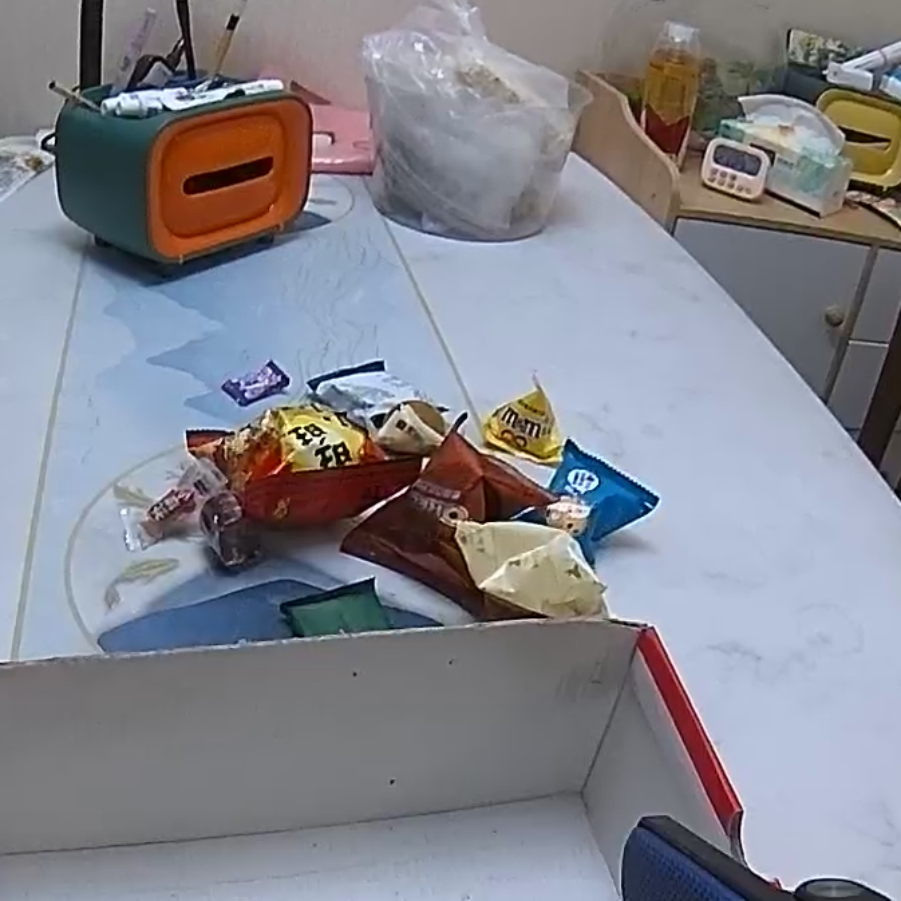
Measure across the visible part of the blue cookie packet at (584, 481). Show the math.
True size ≈ 5.6 cm
Edge pixels: (562, 454), (622, 526)
Size in the image = √((622 − 562)² + (526 − 454)²) = 94 px
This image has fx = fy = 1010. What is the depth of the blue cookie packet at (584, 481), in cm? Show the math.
Depth = focal length × true size ÷ size in the image = 1010 × 5.6 ÷ 94 = 60.2 cm
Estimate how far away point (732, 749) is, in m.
0.47
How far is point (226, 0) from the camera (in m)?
1.11
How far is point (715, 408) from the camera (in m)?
0.72
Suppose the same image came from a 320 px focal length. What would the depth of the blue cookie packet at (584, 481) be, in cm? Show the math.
Depth = focal length × true size ÷ size in the image = 320 × 5.6 ÷ 94 = 19.1 cm
